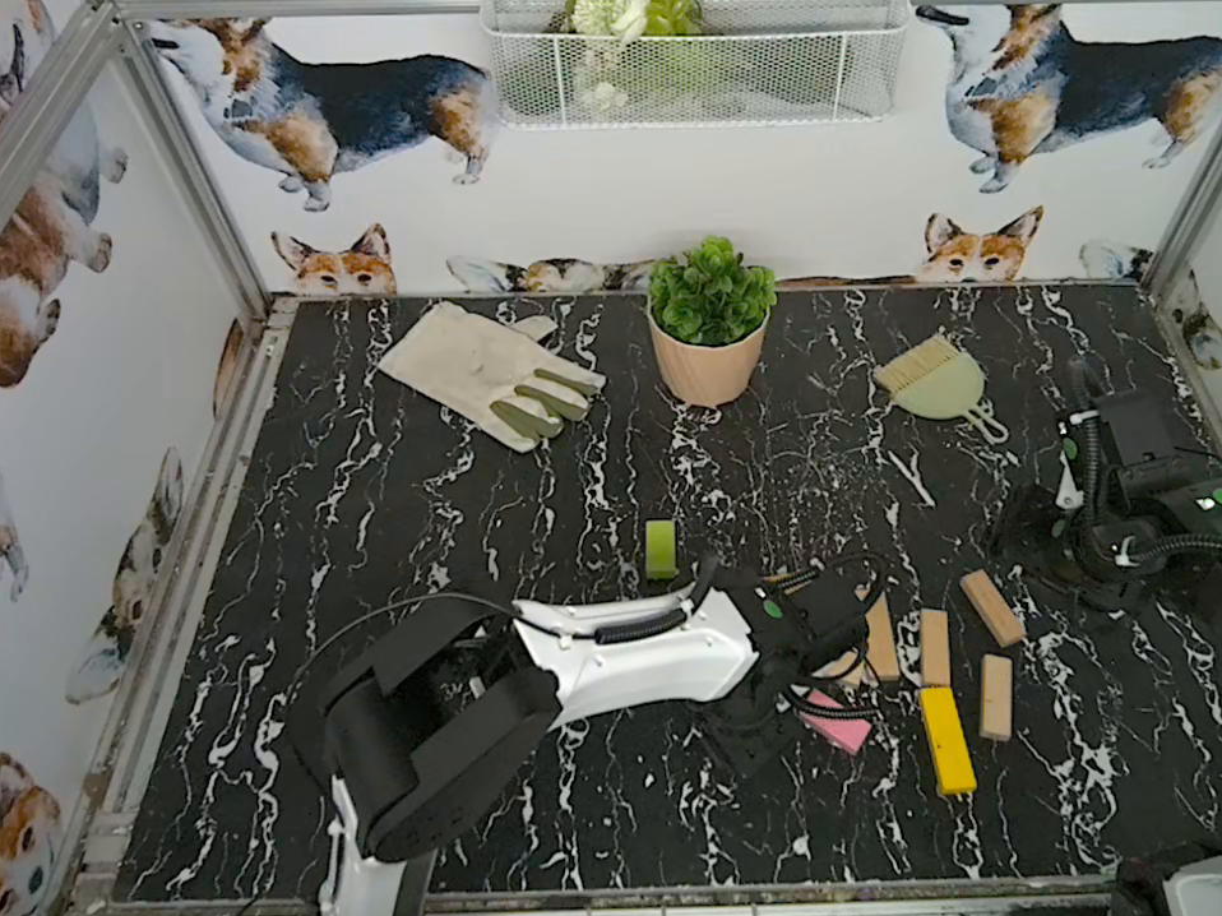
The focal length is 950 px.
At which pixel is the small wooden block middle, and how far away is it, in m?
(934, 627), 0.935 m
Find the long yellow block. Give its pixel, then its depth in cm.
(952, 764), 85.2 cm
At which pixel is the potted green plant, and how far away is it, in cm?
(708, 310), 103.6 cm
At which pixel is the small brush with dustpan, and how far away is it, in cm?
(936, 379), 114.2 cm
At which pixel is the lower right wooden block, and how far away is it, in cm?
(999, 671), 90.8 cm
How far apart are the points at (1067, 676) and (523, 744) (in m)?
0.637
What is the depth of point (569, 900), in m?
0.799
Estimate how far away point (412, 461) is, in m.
1.081
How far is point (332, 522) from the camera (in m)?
1.032
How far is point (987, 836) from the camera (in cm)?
82.1
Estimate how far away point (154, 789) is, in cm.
85.2
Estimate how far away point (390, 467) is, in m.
1.076
